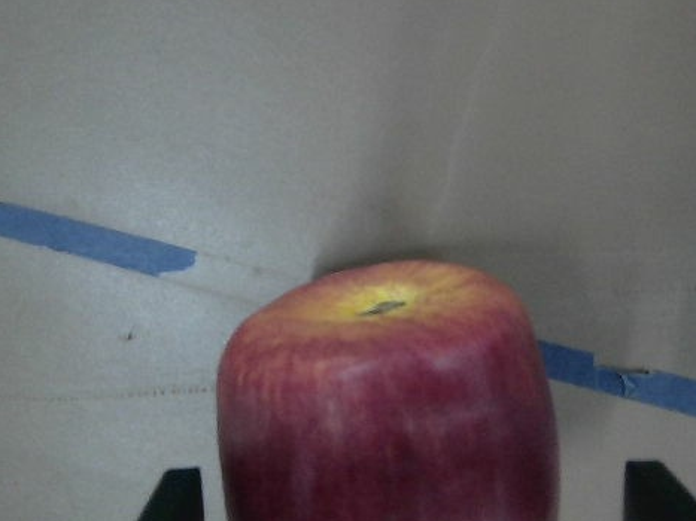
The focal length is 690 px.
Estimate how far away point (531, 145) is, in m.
0.17
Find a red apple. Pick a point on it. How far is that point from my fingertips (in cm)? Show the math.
Where the fingertips would meet: at (409, 482), depth ~ 16.0 cm
Red apple: at (389, 430), depth ~ 12.1 cm
Forward = object depth - fingertip depth = 12.1 - 16.0 = -3.9 cm
Right of the fingertips ~ -0.6 cm
Down from the fingertips ~ -2.3 cm
Distance = sqrt(forward**2 + right**2 + down**2) = sqrt((-3.9)**2 + (-0.6)**2 + (-2.3)**2) = 4.6 cm
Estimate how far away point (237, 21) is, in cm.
17.3
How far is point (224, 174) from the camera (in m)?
0.18
